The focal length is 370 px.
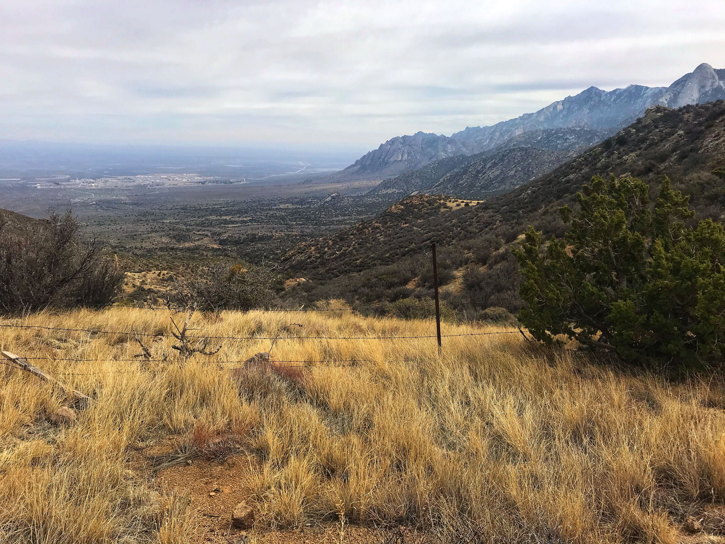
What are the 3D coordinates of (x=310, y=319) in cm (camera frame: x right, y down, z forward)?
(-136, 125, 965)

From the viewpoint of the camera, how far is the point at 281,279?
29.7 m

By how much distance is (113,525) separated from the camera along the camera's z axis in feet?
7.28

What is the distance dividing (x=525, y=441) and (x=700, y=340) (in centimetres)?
257

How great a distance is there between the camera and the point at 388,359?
557cm

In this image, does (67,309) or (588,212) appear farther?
(67,309)

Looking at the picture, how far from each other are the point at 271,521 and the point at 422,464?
1.14 metres

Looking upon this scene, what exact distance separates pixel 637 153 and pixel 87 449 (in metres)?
39.4

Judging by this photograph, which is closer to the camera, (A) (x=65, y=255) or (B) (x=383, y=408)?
(B) (x=383, y=408)

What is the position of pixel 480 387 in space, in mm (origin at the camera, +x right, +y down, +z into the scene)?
(1364, 1333, 4238)

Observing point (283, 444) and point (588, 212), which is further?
point (588, 212)

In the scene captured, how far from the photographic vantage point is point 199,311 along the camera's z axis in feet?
31.3

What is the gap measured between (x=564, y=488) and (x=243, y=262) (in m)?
45.5

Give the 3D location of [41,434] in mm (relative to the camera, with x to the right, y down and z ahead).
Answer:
(-2824, 1429, 3219)

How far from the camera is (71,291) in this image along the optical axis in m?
9.08

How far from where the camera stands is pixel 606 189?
224 inches

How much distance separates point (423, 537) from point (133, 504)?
1.94 m

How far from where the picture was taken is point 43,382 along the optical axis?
396 centimetres

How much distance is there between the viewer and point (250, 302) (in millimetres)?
12258

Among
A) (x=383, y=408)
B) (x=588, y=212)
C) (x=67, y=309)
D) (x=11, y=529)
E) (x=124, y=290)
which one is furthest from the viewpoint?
(x=124, y=290)

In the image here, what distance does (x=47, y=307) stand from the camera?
312 inches

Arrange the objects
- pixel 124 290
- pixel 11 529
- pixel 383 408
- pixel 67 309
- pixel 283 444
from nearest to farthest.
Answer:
pixel 11 529 < pixel 283 444 < pixel 383 408 < pixel 67 309 < pixel 124 290

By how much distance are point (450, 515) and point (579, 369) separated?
3.15m
